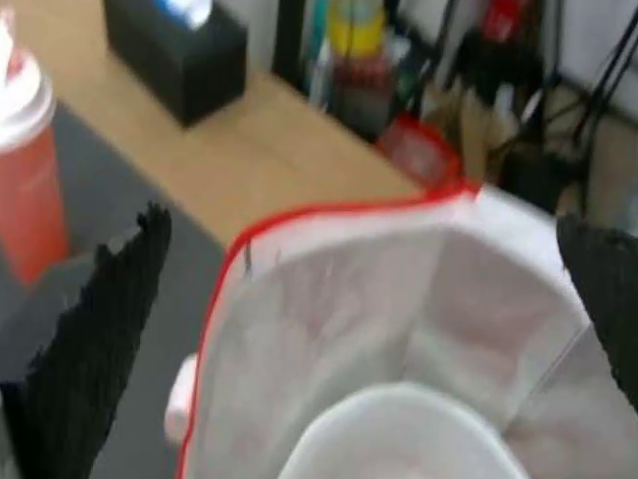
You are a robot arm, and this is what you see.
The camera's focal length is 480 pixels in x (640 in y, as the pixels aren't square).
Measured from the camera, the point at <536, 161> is 1834 millimetres away.
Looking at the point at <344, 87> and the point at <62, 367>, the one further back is the point at <344, 87>.
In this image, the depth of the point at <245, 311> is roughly 282 millimetres.
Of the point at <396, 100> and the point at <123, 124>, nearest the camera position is the point at <123, 124>.
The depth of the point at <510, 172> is 1791 millimetres.
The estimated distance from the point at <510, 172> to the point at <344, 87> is 1017 millimetres.
